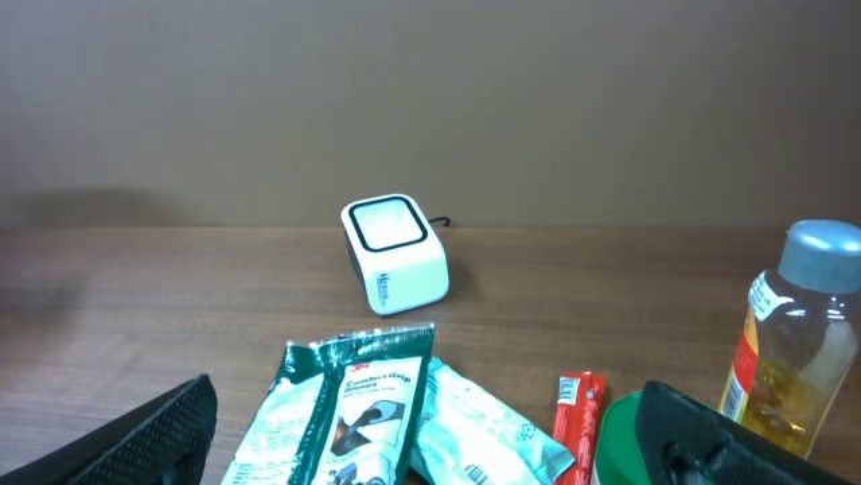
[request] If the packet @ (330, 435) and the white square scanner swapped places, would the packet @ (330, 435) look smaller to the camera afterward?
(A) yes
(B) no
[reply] (A)
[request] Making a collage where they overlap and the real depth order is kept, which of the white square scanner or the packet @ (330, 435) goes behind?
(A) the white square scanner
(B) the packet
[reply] (A)
